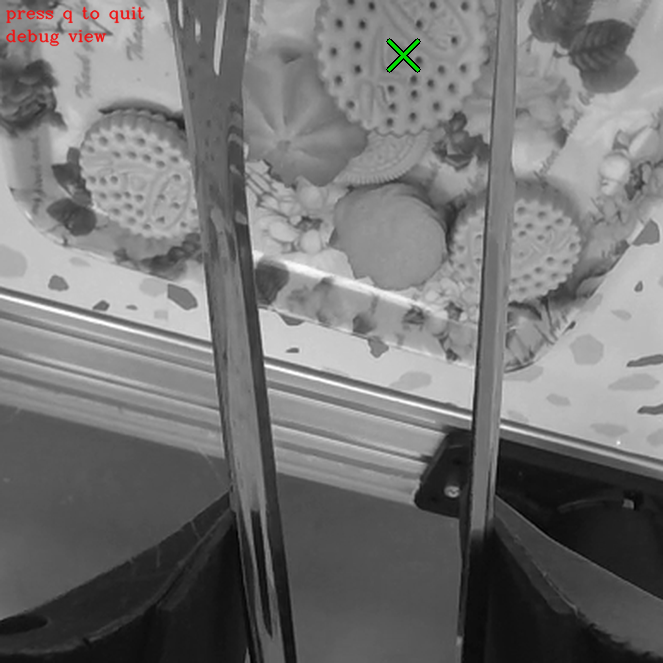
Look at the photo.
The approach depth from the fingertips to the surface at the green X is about 11.1 cm.
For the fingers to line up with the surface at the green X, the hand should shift 1.1 cm to the right.
